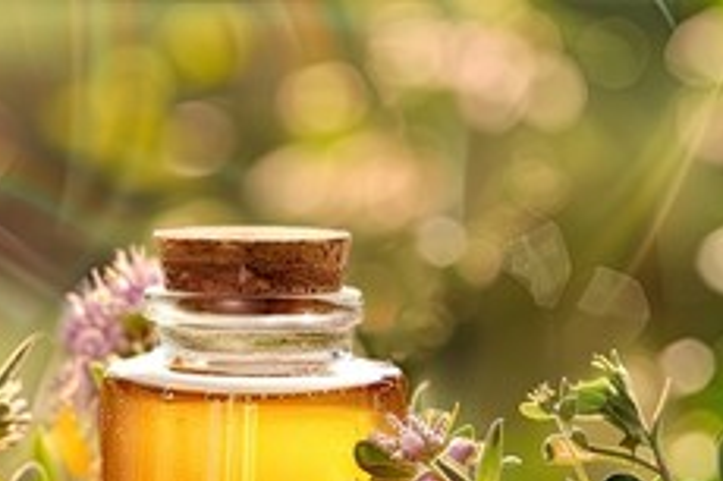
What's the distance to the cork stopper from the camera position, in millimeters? 668 millimeters
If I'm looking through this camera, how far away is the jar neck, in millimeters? 674 millimeters
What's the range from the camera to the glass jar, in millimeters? 670 millimeters
